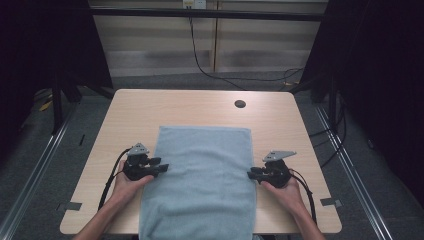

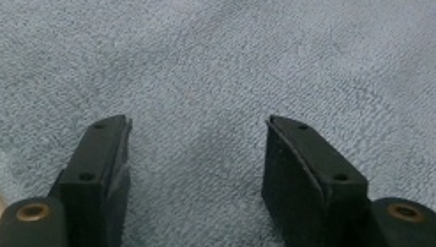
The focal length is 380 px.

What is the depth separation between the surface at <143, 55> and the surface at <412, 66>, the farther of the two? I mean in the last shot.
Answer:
0.050 meters
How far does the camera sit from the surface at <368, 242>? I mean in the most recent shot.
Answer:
0.070 meters
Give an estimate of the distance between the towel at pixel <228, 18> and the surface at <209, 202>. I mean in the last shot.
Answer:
0.094 meters
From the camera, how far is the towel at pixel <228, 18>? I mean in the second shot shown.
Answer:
0.166 meters
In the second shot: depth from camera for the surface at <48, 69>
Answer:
0.115 meters
